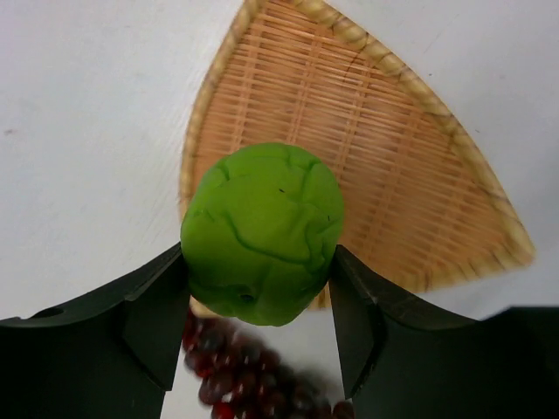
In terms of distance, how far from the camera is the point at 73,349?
6.4cm

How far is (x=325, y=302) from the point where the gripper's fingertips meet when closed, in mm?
121

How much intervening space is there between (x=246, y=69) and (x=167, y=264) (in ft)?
0.512

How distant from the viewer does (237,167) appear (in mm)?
126

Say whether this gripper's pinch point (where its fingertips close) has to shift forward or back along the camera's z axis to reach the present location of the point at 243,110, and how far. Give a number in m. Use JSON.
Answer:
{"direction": "forward", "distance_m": 0.090}

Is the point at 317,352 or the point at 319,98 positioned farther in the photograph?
the point at 317,352

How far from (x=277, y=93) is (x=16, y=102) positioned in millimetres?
212

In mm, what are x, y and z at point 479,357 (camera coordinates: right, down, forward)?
(26, 18, 43)

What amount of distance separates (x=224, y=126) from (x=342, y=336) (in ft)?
0.565

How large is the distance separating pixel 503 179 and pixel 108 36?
0.307 m

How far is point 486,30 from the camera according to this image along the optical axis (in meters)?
0.222

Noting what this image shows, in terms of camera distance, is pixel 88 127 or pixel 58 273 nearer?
pixel 88 127

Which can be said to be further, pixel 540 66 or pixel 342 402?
pixel 342 402

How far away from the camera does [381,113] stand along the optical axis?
8.95 inches

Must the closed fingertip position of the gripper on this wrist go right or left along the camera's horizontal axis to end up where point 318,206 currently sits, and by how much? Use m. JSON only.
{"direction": "right", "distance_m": 0.021}

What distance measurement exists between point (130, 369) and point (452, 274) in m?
0.200

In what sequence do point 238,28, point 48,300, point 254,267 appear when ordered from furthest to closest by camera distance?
point 48,300, point 238,28, point 254,267

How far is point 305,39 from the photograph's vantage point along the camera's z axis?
0.213 m

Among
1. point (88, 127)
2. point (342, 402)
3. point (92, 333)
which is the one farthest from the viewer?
point (342, 402)

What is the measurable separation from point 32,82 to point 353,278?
0.294 meters

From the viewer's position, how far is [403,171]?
235mm

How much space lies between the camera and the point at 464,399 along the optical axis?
0.047 meters

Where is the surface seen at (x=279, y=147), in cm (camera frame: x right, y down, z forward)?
(0.2, -2.5, 13.2)

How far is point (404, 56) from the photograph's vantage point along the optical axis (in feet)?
0.760

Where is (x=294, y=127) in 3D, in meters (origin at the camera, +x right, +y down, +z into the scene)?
(0.016, -0.061, 0.244)

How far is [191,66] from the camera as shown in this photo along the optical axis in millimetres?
250

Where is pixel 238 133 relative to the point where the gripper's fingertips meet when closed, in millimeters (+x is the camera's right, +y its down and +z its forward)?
(-20, -73, 97)
